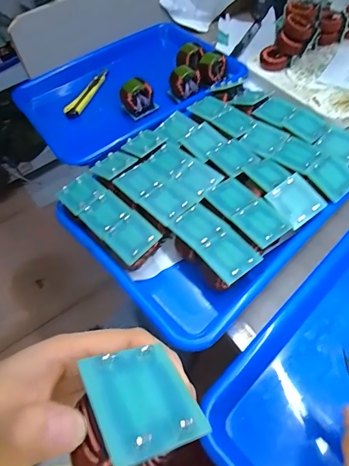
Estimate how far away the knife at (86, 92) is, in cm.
62.3
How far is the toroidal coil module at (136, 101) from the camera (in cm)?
56.3
